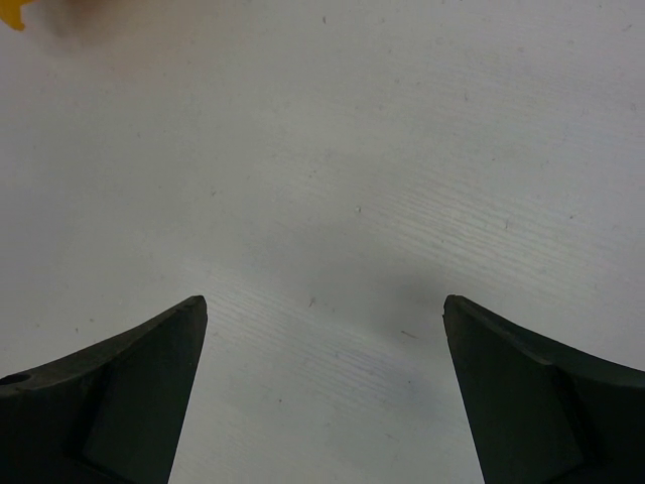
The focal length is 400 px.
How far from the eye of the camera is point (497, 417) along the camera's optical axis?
0.341 feet

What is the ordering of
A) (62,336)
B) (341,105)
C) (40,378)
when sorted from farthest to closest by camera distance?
(62,336) → (341,105) → (40,378)

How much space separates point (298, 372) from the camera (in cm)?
25.2

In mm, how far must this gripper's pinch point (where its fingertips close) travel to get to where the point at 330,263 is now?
101

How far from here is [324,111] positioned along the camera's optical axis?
0.252 meters

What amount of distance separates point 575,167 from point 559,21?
8.3 cm

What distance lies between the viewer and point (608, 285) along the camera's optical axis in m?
0.214

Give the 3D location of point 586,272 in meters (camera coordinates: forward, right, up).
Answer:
(0.217, 0.141, -0.014)

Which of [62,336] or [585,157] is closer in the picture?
[585,157]

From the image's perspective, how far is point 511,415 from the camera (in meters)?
0.096

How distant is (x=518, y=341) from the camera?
0.316ft

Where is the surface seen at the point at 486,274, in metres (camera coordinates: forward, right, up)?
(0.229, 0.090, -0.015)

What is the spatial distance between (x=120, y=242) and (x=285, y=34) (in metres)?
0.184

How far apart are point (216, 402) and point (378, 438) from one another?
10.9 centimetres

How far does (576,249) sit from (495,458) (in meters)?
0.157

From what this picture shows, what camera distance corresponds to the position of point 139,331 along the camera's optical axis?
4.20 inches

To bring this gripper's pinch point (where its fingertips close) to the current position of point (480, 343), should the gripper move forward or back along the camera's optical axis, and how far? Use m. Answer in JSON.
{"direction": "back", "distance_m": 0.035}

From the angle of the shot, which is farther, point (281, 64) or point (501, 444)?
point (281, 64)

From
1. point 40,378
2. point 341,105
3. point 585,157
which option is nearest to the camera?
point 40,378

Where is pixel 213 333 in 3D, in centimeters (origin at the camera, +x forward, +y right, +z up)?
(26.6, -7.9, -5.7)

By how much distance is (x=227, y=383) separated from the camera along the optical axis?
0.263 metres

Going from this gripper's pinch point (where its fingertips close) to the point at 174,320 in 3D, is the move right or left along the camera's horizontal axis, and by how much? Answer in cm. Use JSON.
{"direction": "left", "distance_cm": 4.6}

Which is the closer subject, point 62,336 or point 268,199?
point 268,199

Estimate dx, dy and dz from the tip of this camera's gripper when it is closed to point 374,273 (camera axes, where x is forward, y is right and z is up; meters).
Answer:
(0.094, 0.028, 0.002)

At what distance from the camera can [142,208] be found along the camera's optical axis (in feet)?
0.919

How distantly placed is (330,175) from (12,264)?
259mm

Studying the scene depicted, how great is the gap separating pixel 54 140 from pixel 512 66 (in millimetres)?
322
